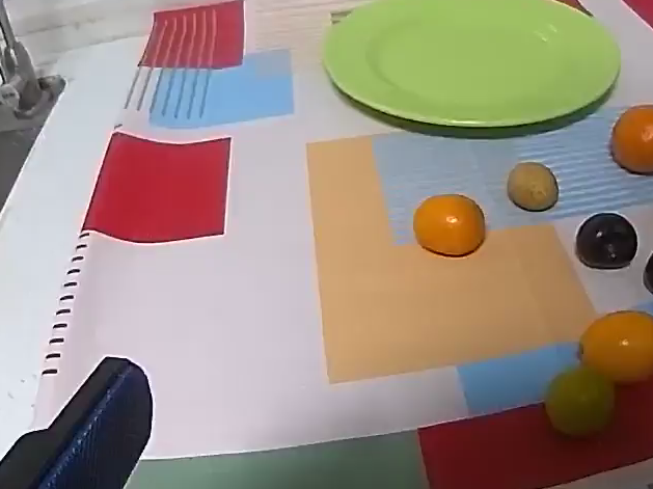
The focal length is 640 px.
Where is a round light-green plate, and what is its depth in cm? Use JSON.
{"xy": [471, 57], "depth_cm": 47.7}
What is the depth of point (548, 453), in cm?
23.5
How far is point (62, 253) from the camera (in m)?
0.328
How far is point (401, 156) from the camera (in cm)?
39.1
